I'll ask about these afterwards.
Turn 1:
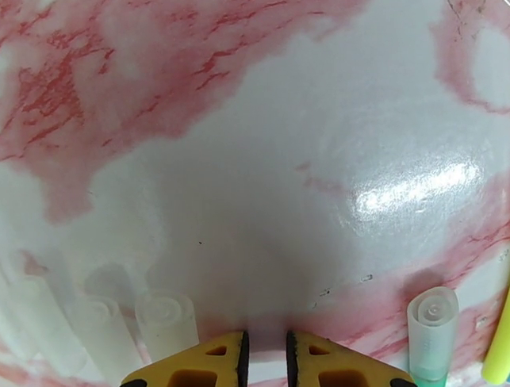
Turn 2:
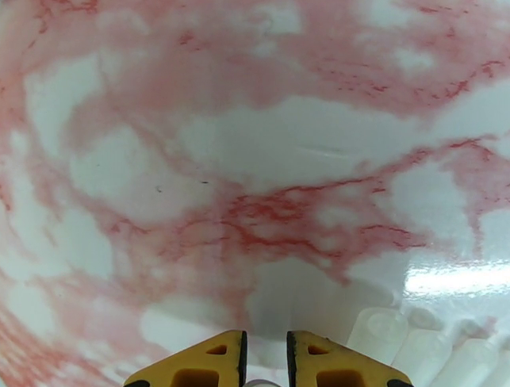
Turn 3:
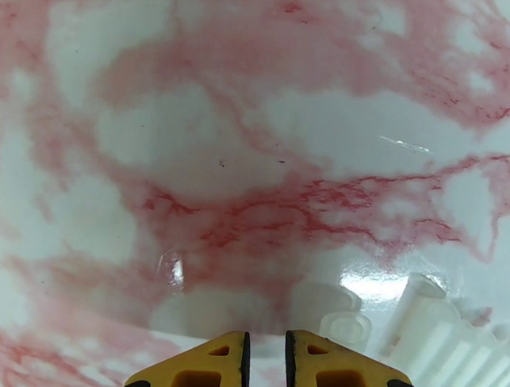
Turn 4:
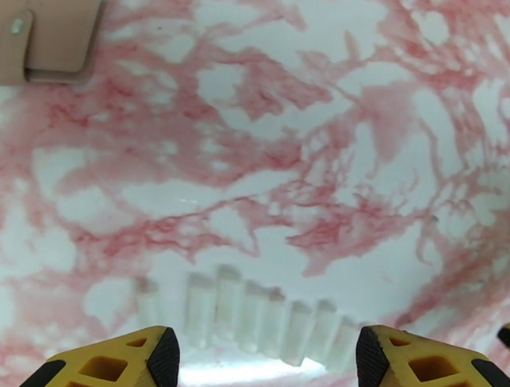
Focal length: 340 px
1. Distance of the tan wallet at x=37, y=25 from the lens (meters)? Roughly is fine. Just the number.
0.15
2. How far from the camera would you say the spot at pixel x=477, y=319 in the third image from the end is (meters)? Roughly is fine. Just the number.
0.08
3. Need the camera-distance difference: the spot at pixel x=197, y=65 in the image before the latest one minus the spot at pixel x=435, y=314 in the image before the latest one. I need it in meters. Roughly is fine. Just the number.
-0.02
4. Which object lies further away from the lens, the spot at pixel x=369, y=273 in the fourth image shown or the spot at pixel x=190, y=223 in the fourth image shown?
spot at pixel x=369, y=273 in the fourth image shown
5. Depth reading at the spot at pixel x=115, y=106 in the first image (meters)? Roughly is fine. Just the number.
0.06
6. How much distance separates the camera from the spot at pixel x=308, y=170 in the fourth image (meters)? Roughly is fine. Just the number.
0.21
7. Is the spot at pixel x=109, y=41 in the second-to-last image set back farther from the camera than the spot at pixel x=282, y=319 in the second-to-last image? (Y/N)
N
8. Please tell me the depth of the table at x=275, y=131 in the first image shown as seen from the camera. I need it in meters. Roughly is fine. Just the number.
0.06
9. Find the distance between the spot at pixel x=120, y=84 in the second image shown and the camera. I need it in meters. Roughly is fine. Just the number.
0.08
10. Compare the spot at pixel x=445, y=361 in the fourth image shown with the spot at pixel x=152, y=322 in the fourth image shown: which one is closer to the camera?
spot at pixel x=445, y=361 in the fourth image shown
